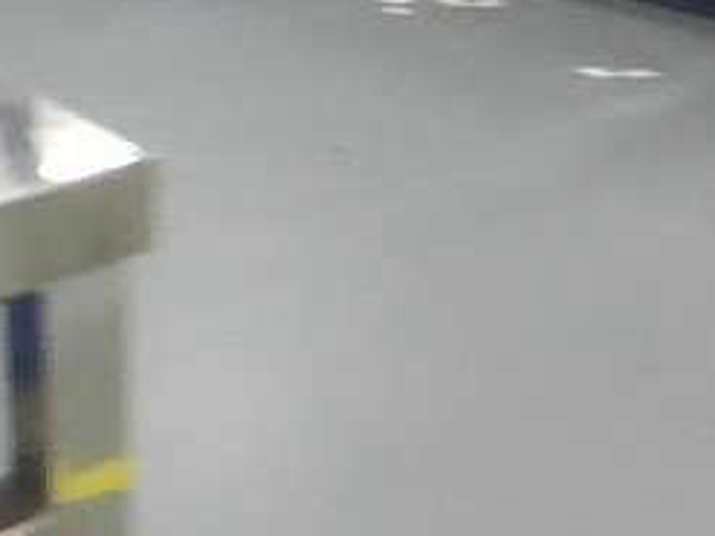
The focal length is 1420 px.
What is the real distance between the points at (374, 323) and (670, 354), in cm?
39.9
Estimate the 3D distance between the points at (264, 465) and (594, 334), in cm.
52.4
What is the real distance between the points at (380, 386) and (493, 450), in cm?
20.9
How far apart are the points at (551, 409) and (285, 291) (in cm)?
50.4
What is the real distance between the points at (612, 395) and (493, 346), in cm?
19.3
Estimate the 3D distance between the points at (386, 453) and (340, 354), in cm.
25.6
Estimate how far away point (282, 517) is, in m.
1.593
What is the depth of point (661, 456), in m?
1.681
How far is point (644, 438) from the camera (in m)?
1.711
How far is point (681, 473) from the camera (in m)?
1.634
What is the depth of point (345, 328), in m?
1.967
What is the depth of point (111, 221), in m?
0.510
